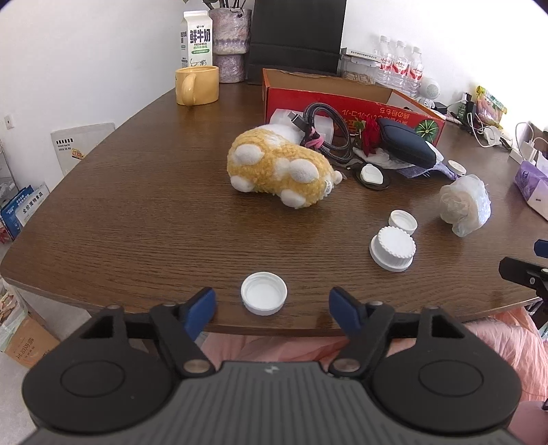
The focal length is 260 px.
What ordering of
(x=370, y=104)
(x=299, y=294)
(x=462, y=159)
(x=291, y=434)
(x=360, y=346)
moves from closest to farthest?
(x=291, y=434), (x=360, y=346), (x=299, y=294), (x=370, y=104), (x=462, y=159)

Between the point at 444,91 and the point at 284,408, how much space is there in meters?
1.075

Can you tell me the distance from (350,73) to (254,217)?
64.0 cm

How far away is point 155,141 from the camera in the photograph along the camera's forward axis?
1.112 ft

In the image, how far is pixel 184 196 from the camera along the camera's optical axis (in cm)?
24.3

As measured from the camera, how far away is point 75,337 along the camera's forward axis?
0.208ft

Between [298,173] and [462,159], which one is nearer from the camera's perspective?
[298,173]

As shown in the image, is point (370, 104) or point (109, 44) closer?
point (370, 104)

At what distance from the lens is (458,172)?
0.350 meters

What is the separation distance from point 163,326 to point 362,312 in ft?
0.271

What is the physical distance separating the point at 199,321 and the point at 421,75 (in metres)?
0.947

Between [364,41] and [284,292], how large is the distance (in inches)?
33.56

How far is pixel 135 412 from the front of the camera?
0.038 meters

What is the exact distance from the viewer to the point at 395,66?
2.084 ft

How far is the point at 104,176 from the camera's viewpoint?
0.266 meters

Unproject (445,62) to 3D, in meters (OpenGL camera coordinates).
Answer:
(0.631, 0.605, -0.622)

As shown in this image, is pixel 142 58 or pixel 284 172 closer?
pixel 284 172

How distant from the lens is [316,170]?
0.205 m

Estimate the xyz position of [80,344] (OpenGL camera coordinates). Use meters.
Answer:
(-0.058, -0.035, -0.055)

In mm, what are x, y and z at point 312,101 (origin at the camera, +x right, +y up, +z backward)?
(60, 192, -349)

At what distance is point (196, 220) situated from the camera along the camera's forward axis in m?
0.220

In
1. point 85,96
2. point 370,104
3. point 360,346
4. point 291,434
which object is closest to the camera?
point 291,434

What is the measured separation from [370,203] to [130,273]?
23.7cm
